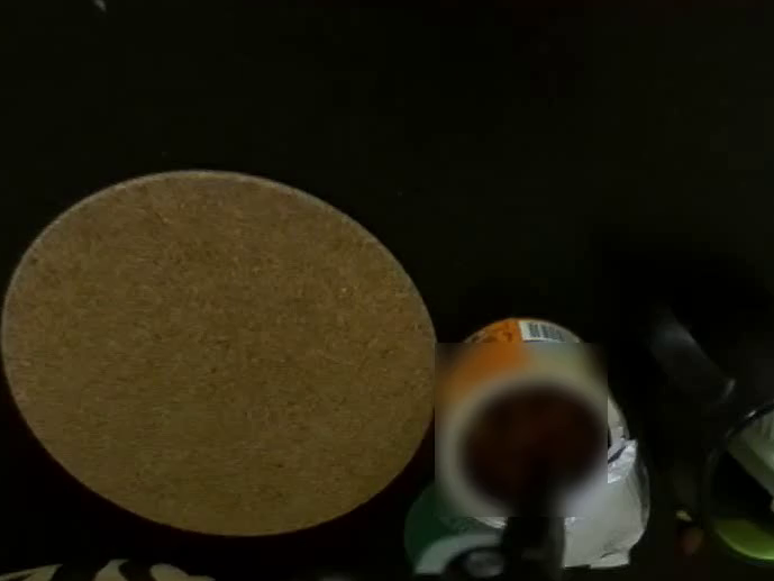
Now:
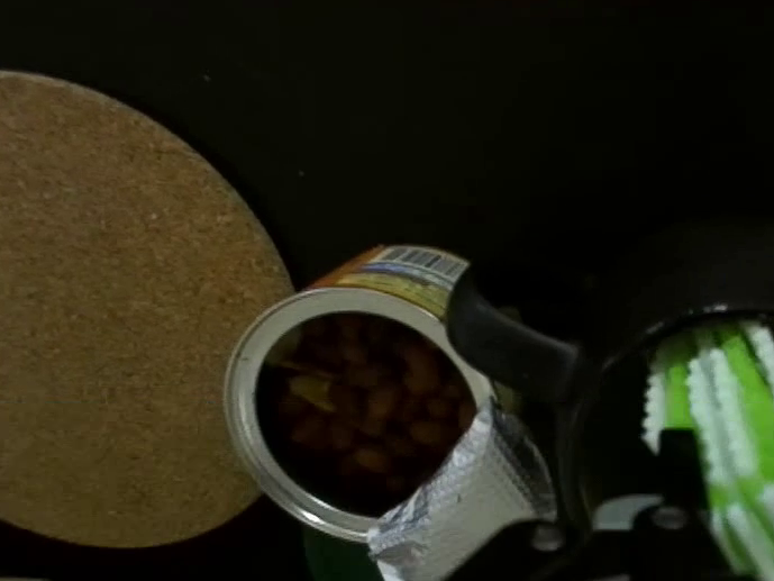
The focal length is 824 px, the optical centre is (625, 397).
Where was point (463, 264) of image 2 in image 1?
[575, 338]
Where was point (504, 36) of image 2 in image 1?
[624, 190]
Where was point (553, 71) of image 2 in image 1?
[652, 215]
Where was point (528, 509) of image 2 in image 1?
[638, 507]
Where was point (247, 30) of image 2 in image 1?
[442, 166]
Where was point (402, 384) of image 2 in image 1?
[541, 422]
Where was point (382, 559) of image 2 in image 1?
hidden
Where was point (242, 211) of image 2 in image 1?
[414, 290]
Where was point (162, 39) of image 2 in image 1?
[373, 164]
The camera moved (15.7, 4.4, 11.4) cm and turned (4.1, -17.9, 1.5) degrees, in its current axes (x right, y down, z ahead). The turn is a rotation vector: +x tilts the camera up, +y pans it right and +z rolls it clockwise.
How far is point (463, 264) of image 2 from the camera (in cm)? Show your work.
Match in image 1: (575, 338)
Lens distortion: small
Corrected for the turn = (575, 338) rotated by (-4.1, 17.9, -1.5) degrees = (836, 395)
Shift in x = 836 - 463 = 373 px
Pixels from centre = 836 - 625 = 211 px
Depth = (focal length · move right - pixels from centre · move ahead) / shift = (824 · 15.7 - 211 · 11.4) / 373 = (12936.8 - 2405.4) / 373 = 10531.4 / 373 = 28.2 cm
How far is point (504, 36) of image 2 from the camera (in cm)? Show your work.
Match in image 1: (624, 190)
Lens distortion: small
Corrected for the turn = (624, 190) rotated by (-4.1, 17.9, -1.5) degrees = (883, 240)
Shift in x = 883 - 504 = 379 px
Pixels from centre = 883 - 625 = 258 px
Depth = (focal length · move right - pixels from centre · move ahead) / shift = (824 · 15.7 - 258 · 11.4) / 379 = (12936.8 - 2941.2) / 379 = 9995.6 / 379 = 26.4 cm
